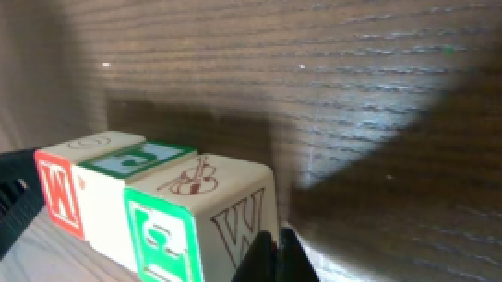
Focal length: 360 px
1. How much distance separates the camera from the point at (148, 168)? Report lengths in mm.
103 mm
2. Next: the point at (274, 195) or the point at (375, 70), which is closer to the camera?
The point at (375, 70)
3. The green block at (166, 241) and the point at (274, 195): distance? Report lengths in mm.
31 mm
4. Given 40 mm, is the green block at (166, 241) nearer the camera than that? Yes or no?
No
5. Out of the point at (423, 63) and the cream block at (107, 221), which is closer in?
The point at (423, 63)
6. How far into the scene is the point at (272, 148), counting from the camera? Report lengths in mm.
99 mm
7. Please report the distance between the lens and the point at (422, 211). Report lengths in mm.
76 mm
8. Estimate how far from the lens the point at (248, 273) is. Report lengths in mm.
70 mm
